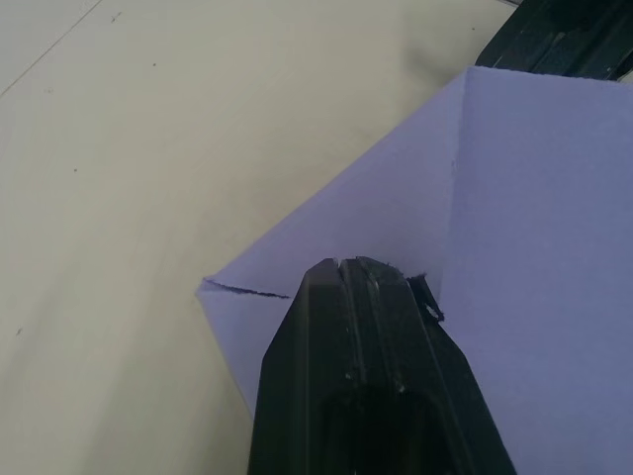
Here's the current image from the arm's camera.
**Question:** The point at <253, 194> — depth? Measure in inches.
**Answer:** About 5.2 in

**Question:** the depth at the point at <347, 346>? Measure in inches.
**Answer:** About 2.4 in

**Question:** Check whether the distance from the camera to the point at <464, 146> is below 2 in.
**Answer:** No

